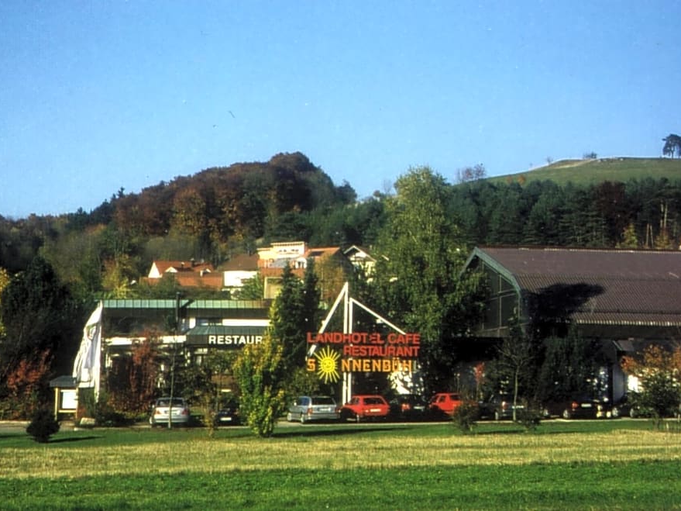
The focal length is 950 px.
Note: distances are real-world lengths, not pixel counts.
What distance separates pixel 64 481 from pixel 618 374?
42.8 meters

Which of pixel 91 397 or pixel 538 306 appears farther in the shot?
pixel 538 306

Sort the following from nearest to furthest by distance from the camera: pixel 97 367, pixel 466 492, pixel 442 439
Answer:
1. pixel 466 492
2. pixel 442 439
3. pixel 97 367

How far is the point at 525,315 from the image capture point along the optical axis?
5742 centimetres

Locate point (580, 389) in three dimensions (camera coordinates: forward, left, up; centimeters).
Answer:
(5125, -1302, -727)

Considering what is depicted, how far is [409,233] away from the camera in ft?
206

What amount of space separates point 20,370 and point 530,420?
31.2m

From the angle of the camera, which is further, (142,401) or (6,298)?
(6,298)

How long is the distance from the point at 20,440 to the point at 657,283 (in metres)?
41.7

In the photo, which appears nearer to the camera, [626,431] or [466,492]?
[466,492]

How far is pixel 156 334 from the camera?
58.3m

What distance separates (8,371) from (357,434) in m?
27.1

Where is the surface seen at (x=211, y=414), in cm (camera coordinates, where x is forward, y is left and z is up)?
(3572, 488, -599)

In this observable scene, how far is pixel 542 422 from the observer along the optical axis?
45152 millimetres

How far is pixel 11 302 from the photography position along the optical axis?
62.3 m

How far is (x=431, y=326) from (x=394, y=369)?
509 cm

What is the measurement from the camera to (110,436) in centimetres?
3622

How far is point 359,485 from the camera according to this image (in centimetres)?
1833

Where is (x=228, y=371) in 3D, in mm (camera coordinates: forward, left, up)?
(55390, 6519, -6792)

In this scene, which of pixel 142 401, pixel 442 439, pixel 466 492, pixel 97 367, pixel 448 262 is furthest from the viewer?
pixel 448 262

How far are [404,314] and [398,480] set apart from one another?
42918 mm

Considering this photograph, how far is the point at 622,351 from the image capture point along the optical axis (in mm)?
54731

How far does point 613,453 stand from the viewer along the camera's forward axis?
25.1 metres
